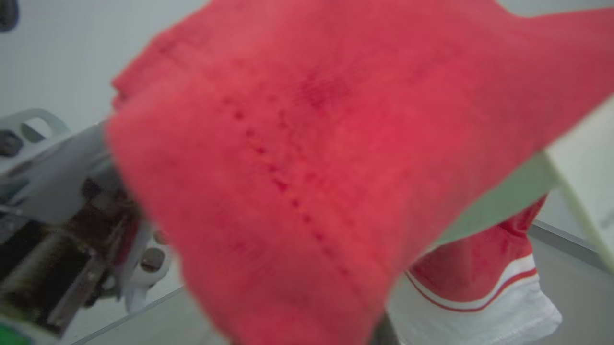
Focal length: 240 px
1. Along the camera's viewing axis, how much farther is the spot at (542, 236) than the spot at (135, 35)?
193mm farther.
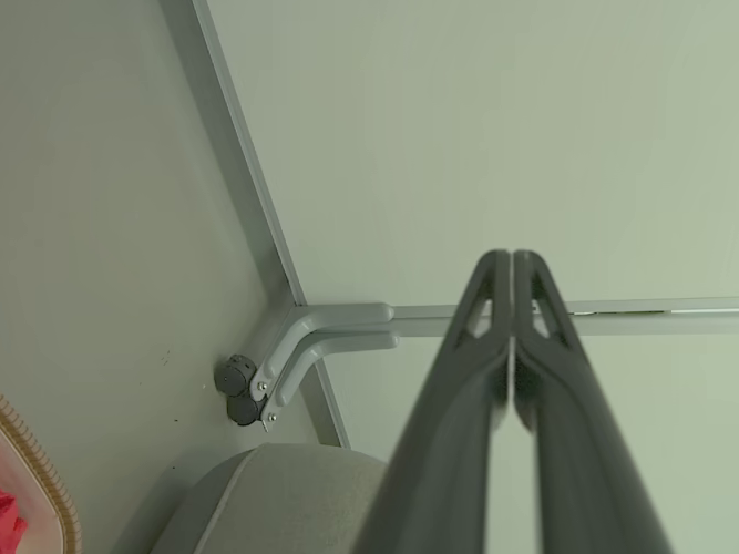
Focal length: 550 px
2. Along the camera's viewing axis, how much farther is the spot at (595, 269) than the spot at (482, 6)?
198mm farther.
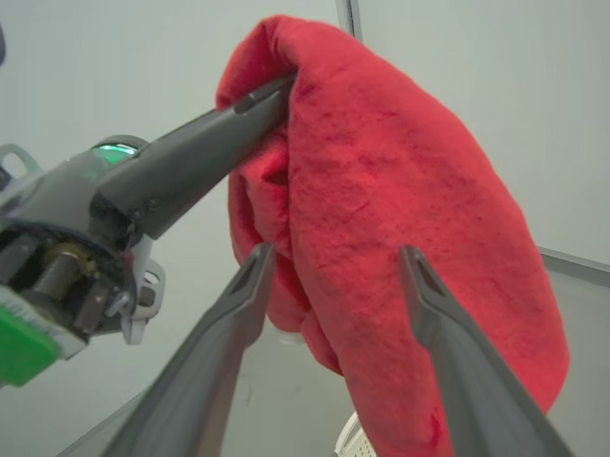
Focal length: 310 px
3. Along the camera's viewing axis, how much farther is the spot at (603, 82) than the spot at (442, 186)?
407mm farther.
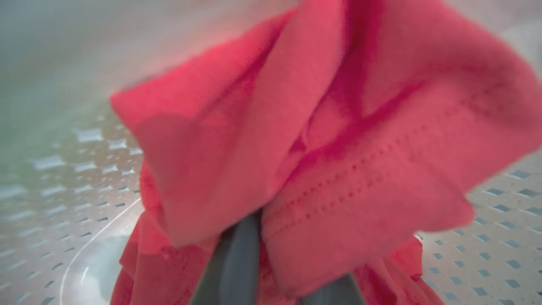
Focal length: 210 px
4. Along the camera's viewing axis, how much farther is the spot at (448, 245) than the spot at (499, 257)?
30mm farther.
